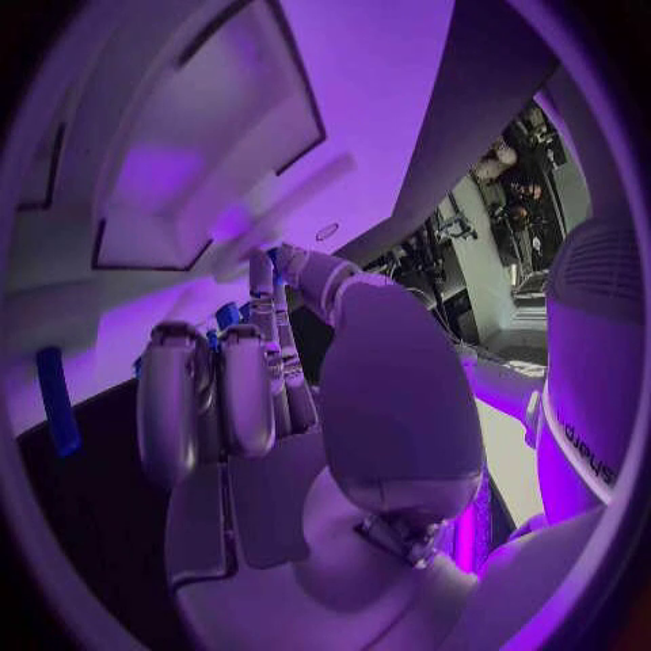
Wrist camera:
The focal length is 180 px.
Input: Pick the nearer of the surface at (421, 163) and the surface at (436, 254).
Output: the surface at (421, 163)
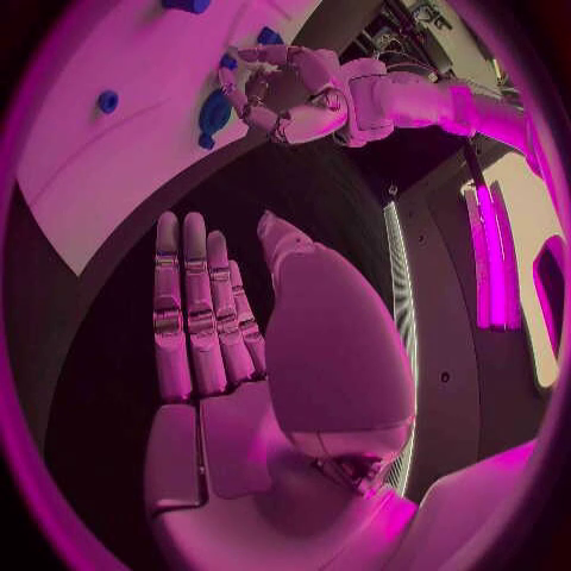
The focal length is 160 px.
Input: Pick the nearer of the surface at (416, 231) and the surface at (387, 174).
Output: the surface at (416, 231)
